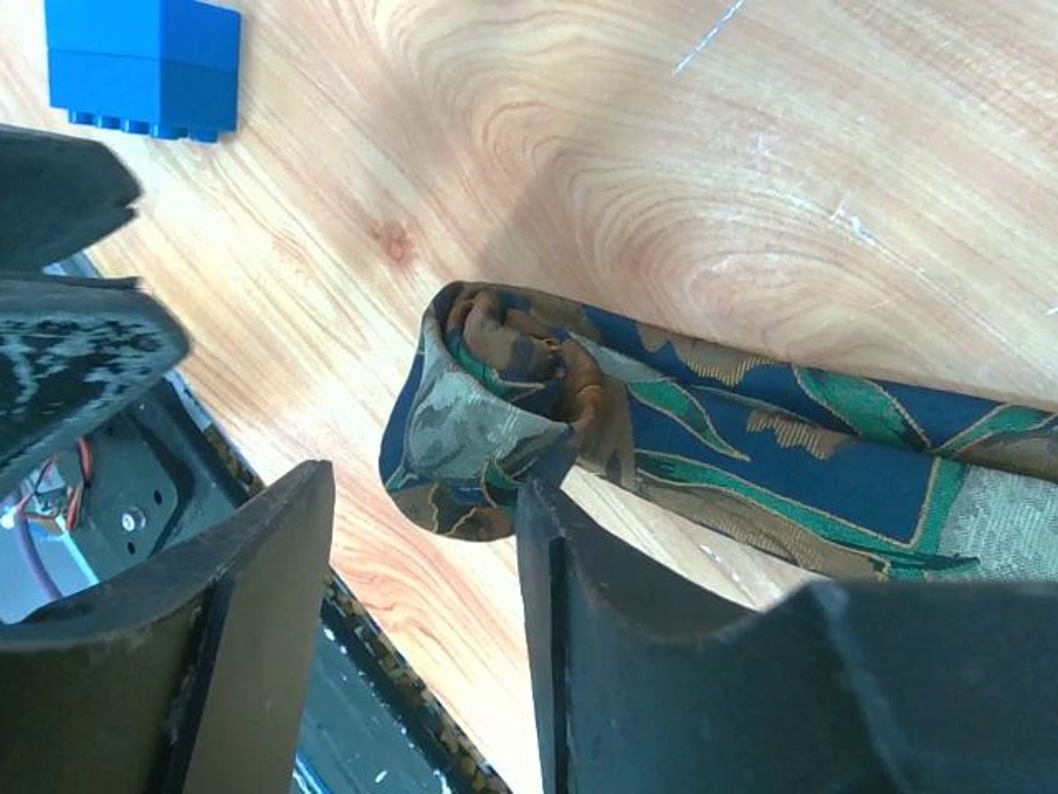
Prompt: Which side edge of the image, right or left, would the blue block located at x=166, y=100 reach first if pushed sideways along the shortest route out?
Response: left

Prompt: If you pull the blue block located at x=166, y=100 toward the centre of the photo, on which side of it are you, left or right?
Response: right

